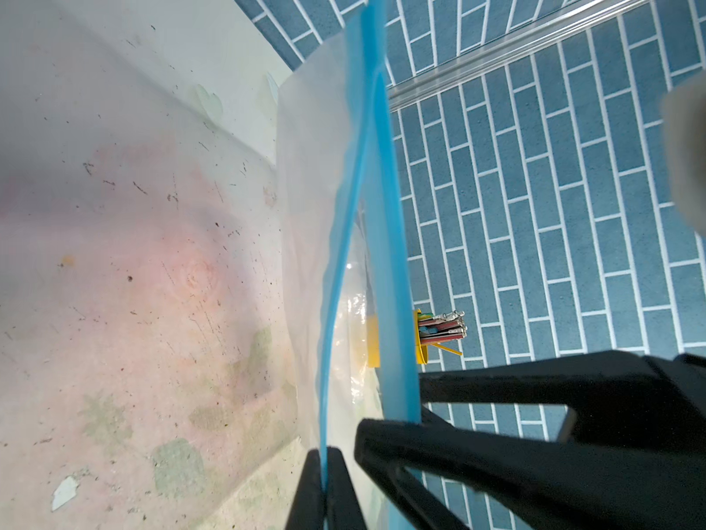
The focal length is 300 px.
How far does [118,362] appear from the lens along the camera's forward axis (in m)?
0.155

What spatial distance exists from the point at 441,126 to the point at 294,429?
613 mm

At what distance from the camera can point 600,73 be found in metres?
0.583

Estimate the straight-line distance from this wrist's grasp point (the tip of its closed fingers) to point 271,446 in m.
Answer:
0.214

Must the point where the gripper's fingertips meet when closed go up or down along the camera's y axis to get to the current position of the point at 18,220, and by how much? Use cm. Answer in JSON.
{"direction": "up", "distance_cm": 7.9}

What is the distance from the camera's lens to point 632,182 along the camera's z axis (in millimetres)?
568

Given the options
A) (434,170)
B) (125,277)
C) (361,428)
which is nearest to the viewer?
(361,428)

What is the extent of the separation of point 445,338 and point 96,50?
476mm

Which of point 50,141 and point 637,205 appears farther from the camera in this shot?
point 637,205

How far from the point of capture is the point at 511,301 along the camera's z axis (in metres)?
0.621

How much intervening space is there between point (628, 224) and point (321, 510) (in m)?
0.702

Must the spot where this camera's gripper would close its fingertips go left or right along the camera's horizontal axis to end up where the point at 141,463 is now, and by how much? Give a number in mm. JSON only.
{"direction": "left", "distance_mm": 114}

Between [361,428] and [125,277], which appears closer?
[361,428]

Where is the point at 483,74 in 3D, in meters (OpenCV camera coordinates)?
(0.250, -0.342, 0.640)

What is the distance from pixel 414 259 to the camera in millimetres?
680

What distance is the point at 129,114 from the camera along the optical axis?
0.646ft

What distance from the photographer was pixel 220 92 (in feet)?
0.982

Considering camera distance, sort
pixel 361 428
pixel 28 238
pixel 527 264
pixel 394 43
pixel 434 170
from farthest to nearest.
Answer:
pixel 434 170 → pixel 527 264 → pixel 394 43 → pixel 28 238 → pixel 361 428

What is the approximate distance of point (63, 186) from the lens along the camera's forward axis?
149 millimetres

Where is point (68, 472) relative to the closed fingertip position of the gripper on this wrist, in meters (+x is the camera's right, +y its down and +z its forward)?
(-0.128, 0.036, 0.034)

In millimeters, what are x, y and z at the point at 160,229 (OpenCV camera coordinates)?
(-138, -23, 201)

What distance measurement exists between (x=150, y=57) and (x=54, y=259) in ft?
0.554

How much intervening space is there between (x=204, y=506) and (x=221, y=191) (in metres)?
0.238

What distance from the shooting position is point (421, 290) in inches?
26.55

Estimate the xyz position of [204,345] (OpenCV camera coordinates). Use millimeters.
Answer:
(-116, 59, 215)

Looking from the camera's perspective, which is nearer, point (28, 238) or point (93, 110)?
point (28, 238)

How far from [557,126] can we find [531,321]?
336 mm
